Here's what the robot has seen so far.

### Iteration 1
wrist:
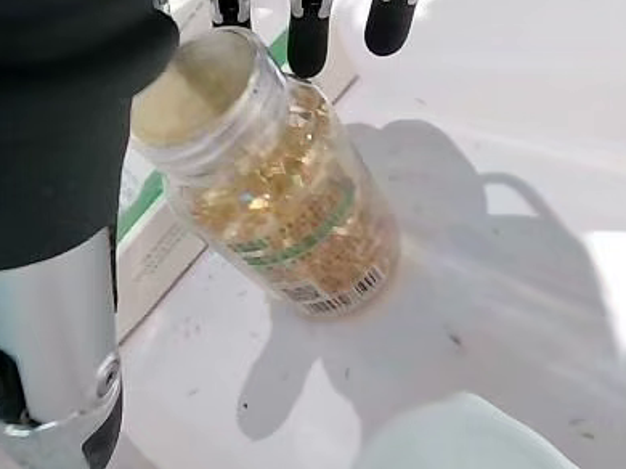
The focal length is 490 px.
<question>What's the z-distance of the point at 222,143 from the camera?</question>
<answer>11.7 centimetres.</answer>
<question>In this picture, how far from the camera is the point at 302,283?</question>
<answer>15.5 centimetres.</answer>
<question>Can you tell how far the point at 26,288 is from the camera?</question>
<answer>6.0 centimetres.</answer>
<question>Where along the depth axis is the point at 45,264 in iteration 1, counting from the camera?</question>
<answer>5.9 centimetres.</answer>
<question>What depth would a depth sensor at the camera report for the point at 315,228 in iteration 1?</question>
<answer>14.2 centimetres.</answer>

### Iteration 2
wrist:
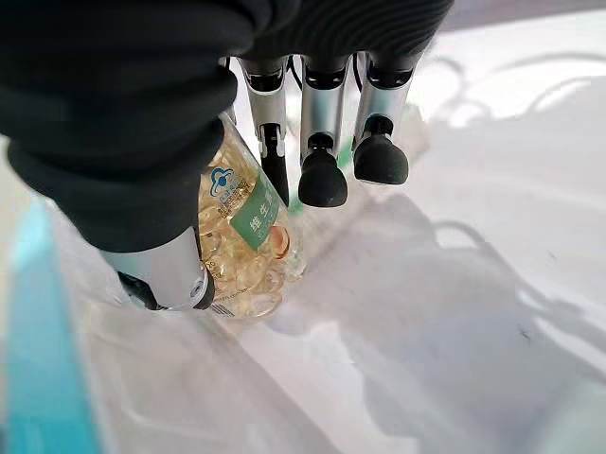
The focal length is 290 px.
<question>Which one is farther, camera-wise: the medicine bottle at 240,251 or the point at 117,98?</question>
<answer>The medicine bottle at 240,251.</answer>
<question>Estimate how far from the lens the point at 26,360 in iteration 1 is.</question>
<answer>6.6 centimetres.</answer>
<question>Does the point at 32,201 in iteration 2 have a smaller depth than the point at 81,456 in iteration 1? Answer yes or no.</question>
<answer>No.</answer>
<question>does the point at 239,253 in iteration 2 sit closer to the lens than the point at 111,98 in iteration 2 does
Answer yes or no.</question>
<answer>No.</answer>
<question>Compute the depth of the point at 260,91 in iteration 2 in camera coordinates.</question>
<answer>10.5 centimetres.</answer>
